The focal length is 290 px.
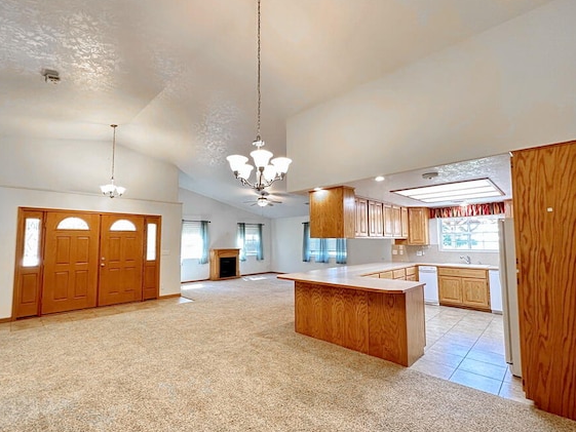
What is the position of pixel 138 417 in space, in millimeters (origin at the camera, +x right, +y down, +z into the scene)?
(-1191, 1597, 2194)

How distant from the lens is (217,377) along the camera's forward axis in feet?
9.38

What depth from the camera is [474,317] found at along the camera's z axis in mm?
5125

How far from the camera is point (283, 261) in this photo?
11856mm

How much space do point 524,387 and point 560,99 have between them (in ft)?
7.90

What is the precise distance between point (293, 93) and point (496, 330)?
4.60 m

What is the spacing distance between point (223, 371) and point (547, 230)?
3224 mm

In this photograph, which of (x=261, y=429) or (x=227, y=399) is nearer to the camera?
(x=261, y=429)

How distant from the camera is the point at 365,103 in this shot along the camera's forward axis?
368 cm

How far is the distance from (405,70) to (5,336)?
6.62 metres

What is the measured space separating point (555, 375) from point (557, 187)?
1.48 m

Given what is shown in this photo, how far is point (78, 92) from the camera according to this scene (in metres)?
3.93

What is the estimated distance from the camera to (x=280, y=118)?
15.1 feet

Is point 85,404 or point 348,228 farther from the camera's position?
point 348,228

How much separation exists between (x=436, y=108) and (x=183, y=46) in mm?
2835

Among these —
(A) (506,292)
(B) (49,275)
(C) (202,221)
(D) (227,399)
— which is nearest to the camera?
(D) (227,399)

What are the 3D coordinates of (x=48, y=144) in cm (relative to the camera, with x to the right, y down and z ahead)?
(-478, -143, 560)

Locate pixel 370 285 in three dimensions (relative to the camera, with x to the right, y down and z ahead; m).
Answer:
(0.96, 0.83, 3.40)

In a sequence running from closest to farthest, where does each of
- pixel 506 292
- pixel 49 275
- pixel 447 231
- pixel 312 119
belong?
pixel 506 292
pixel 312 119
pixel 49 275
pixel 447 231

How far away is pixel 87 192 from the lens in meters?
5.98

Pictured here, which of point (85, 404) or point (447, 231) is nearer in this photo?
point (85, 404)

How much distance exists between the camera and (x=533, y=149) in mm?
2498

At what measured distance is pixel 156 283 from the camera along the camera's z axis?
6805 mm
